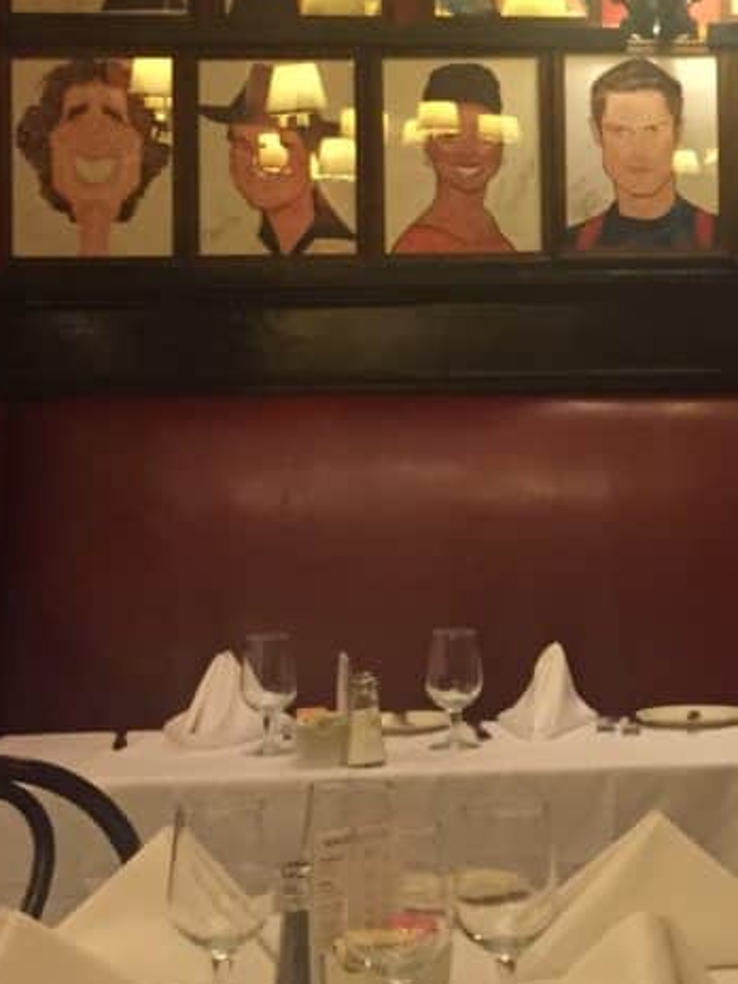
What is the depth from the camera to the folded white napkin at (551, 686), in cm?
432.0
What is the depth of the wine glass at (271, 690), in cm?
413.7
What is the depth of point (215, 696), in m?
4.207
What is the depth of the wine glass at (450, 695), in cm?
400.8
